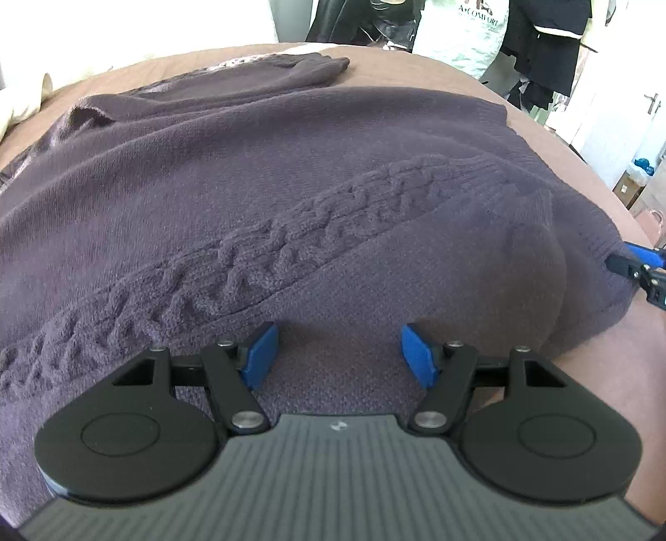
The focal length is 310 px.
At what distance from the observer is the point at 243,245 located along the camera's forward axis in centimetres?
17.1

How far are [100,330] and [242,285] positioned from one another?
0.083 metres

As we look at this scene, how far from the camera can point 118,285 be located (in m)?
0.141

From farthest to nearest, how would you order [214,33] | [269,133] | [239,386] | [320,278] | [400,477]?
[214,33], [269,133], [320,278], [239,386], [400,477]

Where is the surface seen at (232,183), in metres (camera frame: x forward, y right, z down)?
(0.204, -0.072, -0.061)

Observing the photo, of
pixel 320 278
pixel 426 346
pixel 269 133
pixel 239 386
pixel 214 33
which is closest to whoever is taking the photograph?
pixel 239 386

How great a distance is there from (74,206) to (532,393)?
272 millimetres

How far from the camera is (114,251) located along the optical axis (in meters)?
0.154

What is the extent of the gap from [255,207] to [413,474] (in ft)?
0.580

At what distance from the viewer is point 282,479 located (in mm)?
48

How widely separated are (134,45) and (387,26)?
2.973 feet

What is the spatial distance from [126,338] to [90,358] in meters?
0.027

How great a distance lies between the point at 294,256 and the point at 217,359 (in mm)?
91

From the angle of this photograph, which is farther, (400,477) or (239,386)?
(239,386)

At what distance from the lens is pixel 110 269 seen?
0.480ft

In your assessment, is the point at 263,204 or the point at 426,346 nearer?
the point at 426,346

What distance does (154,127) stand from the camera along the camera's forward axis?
0.230m

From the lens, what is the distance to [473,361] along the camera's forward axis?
90 mm

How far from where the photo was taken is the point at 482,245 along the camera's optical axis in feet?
0.660

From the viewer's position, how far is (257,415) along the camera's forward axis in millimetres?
66

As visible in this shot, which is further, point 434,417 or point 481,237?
point 481,237

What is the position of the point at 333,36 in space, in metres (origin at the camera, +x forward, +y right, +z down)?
(0.863, -0.007, -0.823)

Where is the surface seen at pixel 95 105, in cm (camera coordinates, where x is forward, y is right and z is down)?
(24.0, -28.0, -19.2)
